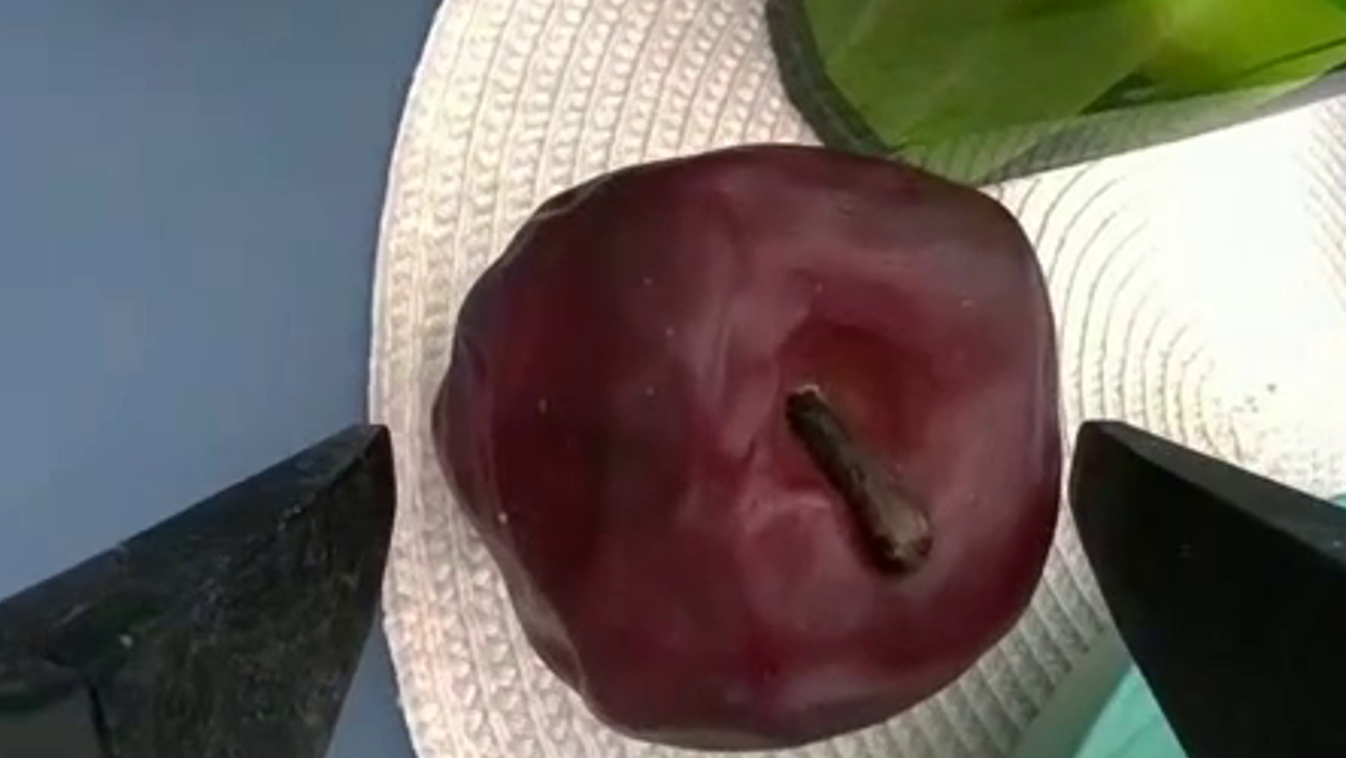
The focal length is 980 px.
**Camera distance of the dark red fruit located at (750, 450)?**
8.6 cm.

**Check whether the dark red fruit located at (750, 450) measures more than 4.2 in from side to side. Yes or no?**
No.

